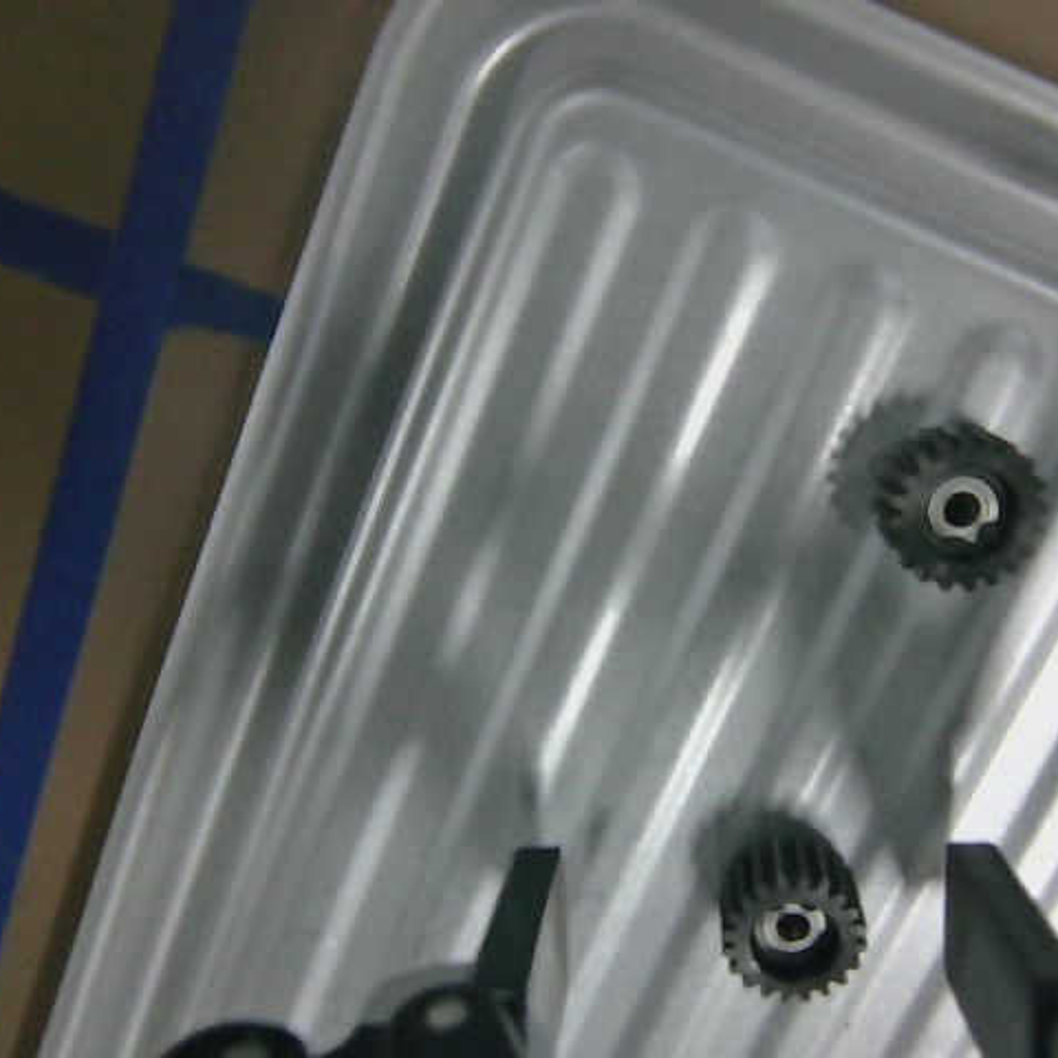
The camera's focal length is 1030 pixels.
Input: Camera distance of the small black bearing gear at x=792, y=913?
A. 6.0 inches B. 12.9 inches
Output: A
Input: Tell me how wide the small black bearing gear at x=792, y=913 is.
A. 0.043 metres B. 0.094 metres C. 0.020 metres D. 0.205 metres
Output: C
